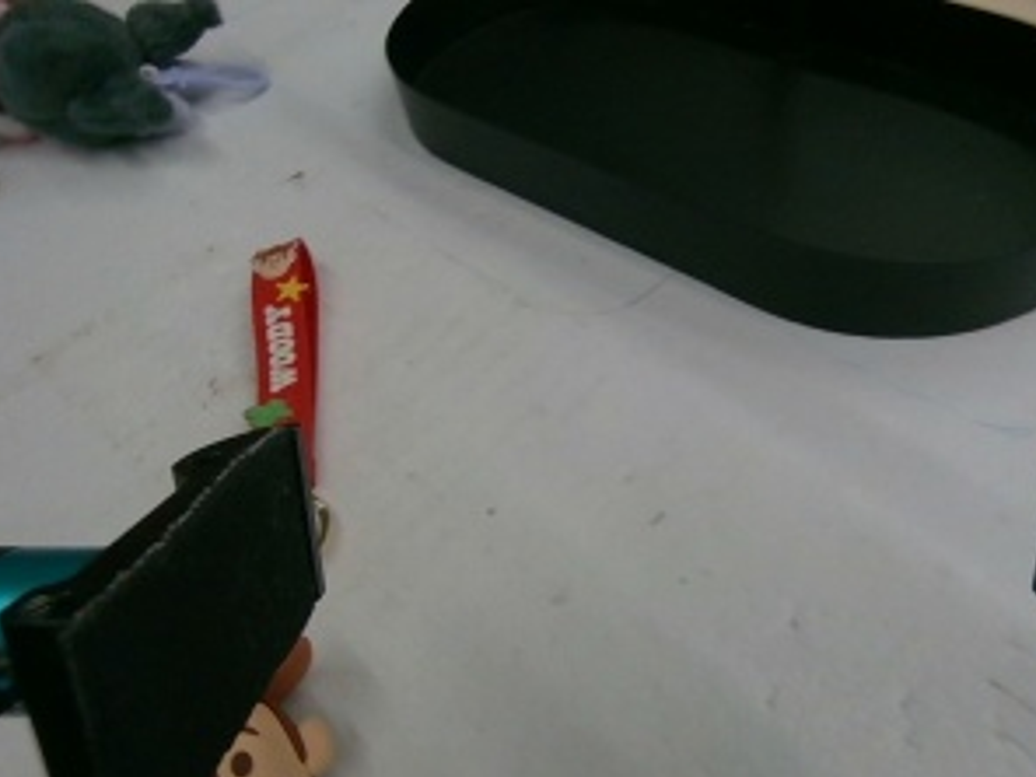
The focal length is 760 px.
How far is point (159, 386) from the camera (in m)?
0.248
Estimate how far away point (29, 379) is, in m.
0.256
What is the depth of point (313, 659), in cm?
18.3
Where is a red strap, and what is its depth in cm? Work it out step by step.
Location: (285, 341)
Endpoints: (257, 358), (316, 358)
Apparent span = 316 − 257 = 59 px
True span ≈ 1.8 cm
Depth = focal length × true span / apparent span = 760 × 1.8 / 59 = 23.2 cm
